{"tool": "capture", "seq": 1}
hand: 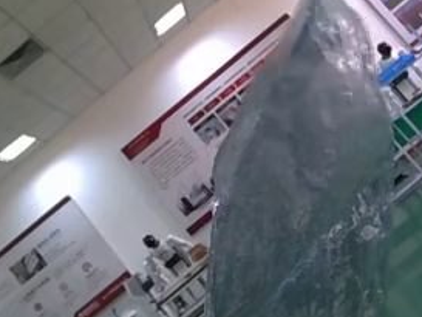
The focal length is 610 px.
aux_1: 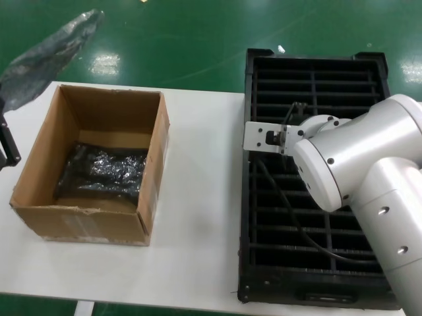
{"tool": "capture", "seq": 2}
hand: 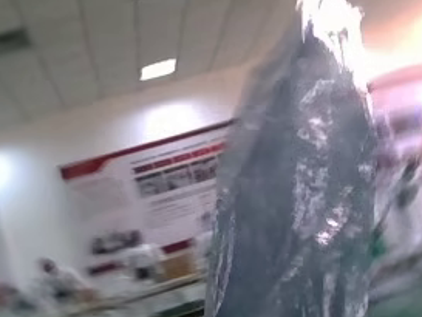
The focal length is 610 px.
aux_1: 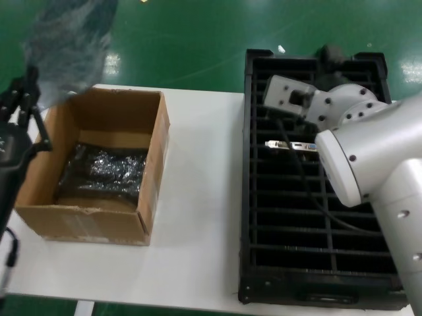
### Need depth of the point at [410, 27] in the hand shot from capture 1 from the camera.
about 25.5 ft

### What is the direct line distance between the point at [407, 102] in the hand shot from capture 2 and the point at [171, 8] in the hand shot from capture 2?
about 10.0 ft

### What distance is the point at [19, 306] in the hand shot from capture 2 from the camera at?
about 22.7 ft

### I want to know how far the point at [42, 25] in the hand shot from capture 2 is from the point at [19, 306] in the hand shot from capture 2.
about 10.6 ft

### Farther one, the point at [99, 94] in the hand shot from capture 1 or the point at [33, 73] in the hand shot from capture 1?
the point at [99, 94] in the hand shot from capture 1

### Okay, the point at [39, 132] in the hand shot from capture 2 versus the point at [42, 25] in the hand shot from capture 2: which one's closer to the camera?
the point at [42, 25] in the hand shot from capture 2

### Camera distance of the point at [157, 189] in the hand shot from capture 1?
about 26.9 ft

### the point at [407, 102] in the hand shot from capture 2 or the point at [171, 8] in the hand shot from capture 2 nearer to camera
the point at [171, 8] in the hand shot from capture 2

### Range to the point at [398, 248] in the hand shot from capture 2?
about 21.9 ft

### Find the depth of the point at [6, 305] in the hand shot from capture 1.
about 26.2 ft

